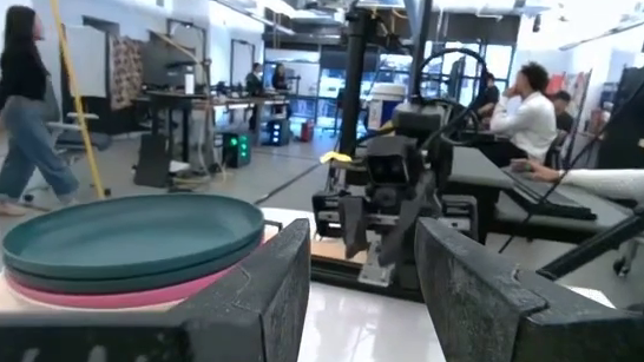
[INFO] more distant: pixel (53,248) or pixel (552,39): pixel (552,39)
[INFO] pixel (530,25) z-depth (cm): 470.3
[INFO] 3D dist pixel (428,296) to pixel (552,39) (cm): 569.8
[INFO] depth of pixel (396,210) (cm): 42.8
